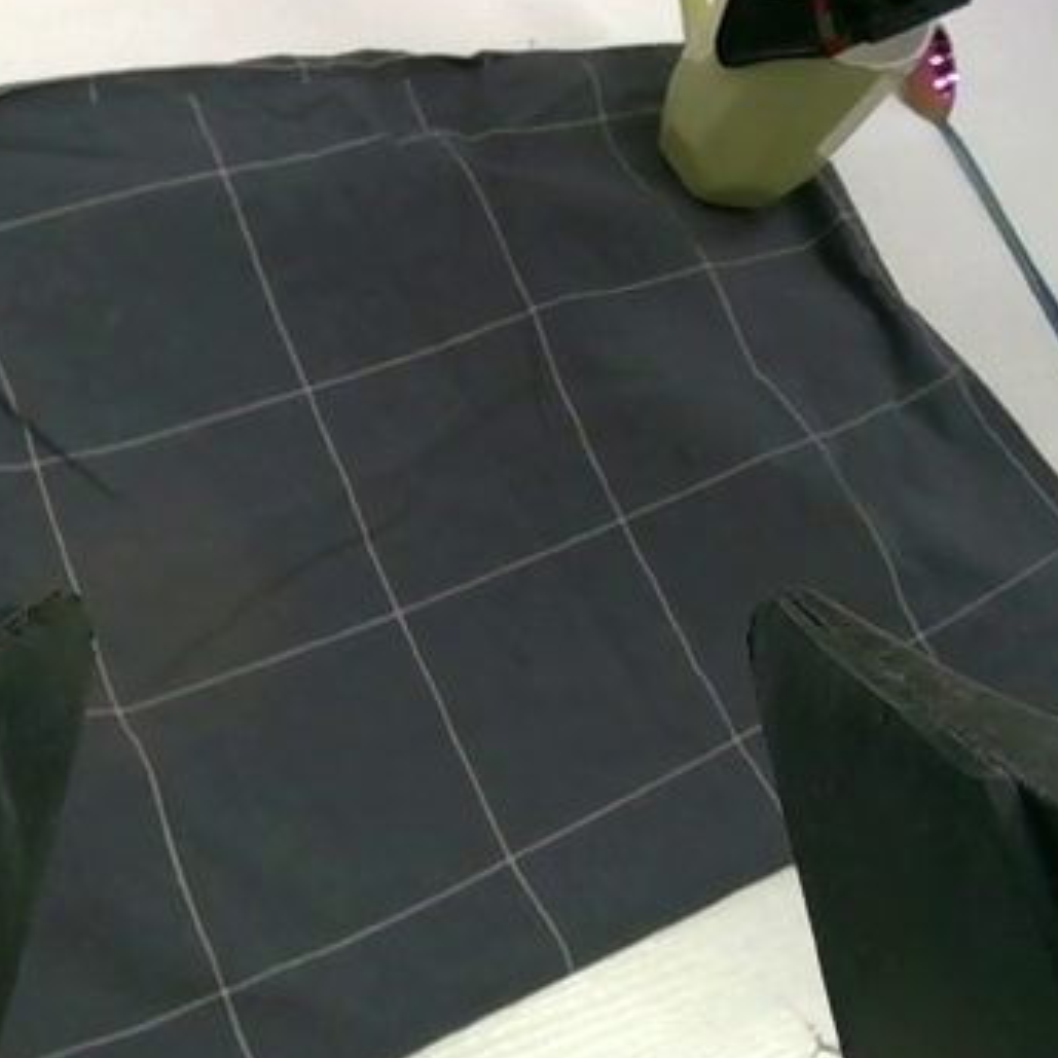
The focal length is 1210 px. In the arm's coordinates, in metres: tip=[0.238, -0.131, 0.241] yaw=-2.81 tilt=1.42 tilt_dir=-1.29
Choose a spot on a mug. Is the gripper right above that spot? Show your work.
Mug: at (766, 131)
Where the gripper would land: (215, 921)
Offset right in the picture ≈ 0.190 m
Offset up in the picture ≈ 0.311 m
Picture right, in the arm's axes = (cos(yaw), sin(yaw)) = (cos(-2.81), sin(-2.81)) = (-0.946, -0.326)
Picture up, in the arm's axes = (-sin(yaw), cos(yaw)) = (0.326, -0.946)
Move = offset right × picture right + offset up × picture up = 0.190 × (-0.946, -0.326) + 0.311 × (0.326, -0.946) = (-0.078, -0.356) m
New position = tip + move = (0.238, -0.131) + (-0.078, -0.356) = (0.160, -0.487) m
Distance to move = √((-0.078)² + (-0.356)²) = 0.364 m
Lined up (within 0.02 m)? 0.364 ≥ 0.02, so no
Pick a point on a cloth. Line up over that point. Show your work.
Cloth: at (769, 393)
Where the gripper would land: (215, 921)
Offset right in the picture ≈ 0.204 m
Offset up in the picture ≈ 0.214 m
Picture right, in the arm's axes = (cos(yaw), sin(yaw)) = (cos(-2.81), sin(-2.81)) = (-0.946, -0.326)
Picture up, in the arm's axes = (-sin(yaw), cos(yaw)) = (0.326, -0.946)
Move = offset right × picture right + offset up × picture up = 0.204 × (-0.946, -0.326) + 0.214 × (0.326, -0.946) = (-0.123, -0.269) m
New position = tip + move = (0.238, -0.131) + (-0.123, -0.269) = (0.115, -0.400) m
Distance to move = √((-0.123)² + (-0.269)²) = 0.296 m
Lined up to begin with (within 0.02 m)? 0.296 ≥ 0.02, so no
